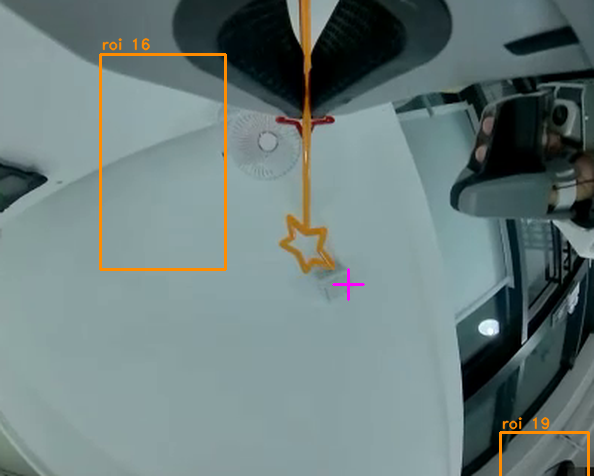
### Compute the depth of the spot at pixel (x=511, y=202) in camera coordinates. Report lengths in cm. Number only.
12.7

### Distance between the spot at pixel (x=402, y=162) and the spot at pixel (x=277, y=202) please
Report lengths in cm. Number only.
39.9

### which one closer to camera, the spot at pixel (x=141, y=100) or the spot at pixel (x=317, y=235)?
spot at pixel (x=141, y=100)

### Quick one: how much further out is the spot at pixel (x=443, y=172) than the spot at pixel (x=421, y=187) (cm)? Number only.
39.7

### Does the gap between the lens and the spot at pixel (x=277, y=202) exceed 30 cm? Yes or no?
Yes.

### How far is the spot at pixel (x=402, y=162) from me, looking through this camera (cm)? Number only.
62.2

